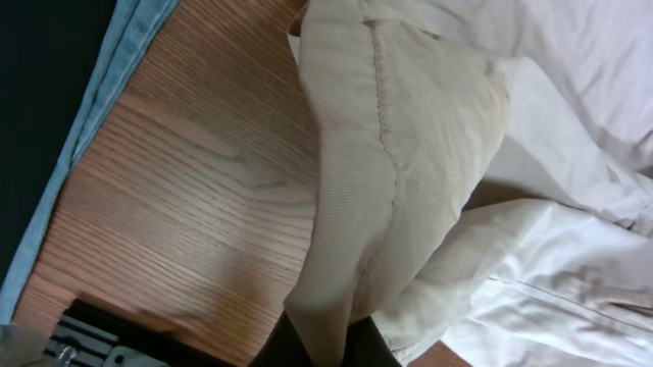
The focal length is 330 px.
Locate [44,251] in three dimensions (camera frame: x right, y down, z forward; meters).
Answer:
(-0.244, 0.057, 0.282)

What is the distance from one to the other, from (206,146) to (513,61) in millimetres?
233

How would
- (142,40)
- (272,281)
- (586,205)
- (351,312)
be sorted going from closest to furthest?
(351,312) < (142,40) < (586,205) < (272,281)

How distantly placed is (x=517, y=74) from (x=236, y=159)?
0.215 m

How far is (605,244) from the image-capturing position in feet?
0.823

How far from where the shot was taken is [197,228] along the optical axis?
28.1 cm

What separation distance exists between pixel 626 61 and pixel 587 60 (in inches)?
1.12

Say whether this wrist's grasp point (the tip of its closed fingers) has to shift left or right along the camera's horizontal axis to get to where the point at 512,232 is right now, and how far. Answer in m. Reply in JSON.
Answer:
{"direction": "right", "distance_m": 0.132}

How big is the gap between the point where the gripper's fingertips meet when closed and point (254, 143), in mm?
181

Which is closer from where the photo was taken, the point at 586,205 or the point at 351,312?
the point at 351,312

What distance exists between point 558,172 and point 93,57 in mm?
332

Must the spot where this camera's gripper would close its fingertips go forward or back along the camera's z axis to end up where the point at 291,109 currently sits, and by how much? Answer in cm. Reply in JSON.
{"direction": "forward", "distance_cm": 15.1}

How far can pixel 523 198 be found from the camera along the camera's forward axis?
24.6 cm

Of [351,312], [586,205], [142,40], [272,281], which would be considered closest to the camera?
[351,312]

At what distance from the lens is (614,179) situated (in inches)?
9.62

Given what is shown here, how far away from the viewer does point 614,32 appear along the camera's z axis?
0.755 ft

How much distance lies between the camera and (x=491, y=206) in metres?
0.245

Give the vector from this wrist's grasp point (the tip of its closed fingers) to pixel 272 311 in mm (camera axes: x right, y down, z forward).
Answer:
(-52, 88, 221)

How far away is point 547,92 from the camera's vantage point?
23.4 centimetres

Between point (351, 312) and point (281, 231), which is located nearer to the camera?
point (351, 312)

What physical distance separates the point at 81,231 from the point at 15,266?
0.059 metres

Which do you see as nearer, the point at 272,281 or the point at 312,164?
the point at 312,164

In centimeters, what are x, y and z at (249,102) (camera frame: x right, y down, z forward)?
(-5.8, -6.1, 24.3)

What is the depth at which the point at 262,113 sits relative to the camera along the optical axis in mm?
246

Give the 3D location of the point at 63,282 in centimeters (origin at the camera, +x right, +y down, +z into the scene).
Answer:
(-23.8, 8.8, 29.5)

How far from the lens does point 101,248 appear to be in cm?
28.3

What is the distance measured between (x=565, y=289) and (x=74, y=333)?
41.3 centimetres
